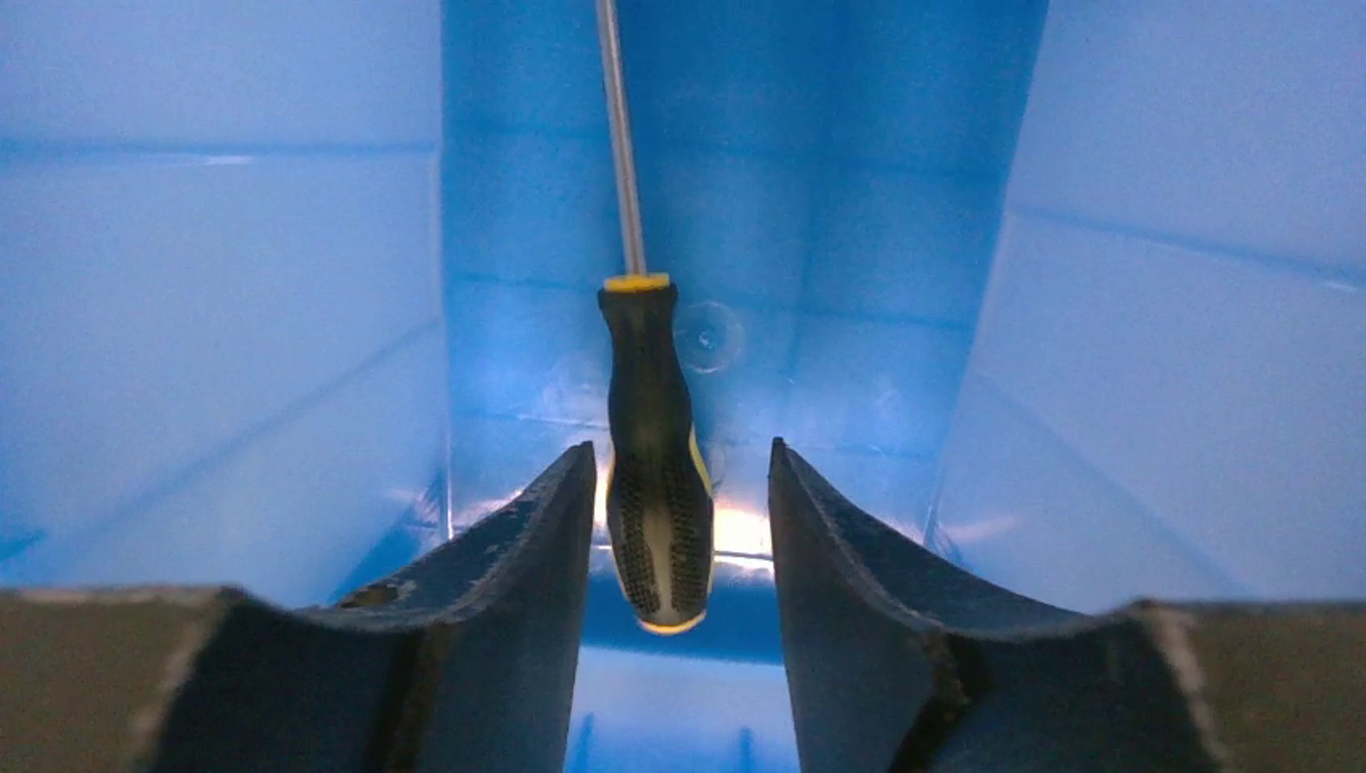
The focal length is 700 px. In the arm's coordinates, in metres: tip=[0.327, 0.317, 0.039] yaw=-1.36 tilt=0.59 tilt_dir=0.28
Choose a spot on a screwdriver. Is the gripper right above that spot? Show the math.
Screwdriver: pixel (656, 474)
Going straight down, the gripper lands at: (682, 456)
Gap right in the picture ≈ -0.006 m
Gap up in the picture ≈ -0.003 m
Picture right, in the arm's axes = (cos(yaw), sin(yaw)) = (cos(-1.36), sin(-1.36)) = (0.209, -0.978)
Picture up, in the arm's axes = (-sin(yaw), cos(yaw)) = (0.978, 0.209)
Move = gap right × picture right + gap up × picture up = -0.006 × (0.209, -0.978) + (-0.003) × (0.978, 0.209) = (-0.004, 0.005) m
Goal = tip + move = (0.327, 0.317) + (-0.004, 0.005) = (0.323, 0.322) m
Distance to move = √((-0.004)² + 0.005²) = 0.006 m
Lined up (within 0.02 m)? 0.006 < 0.02, so yes
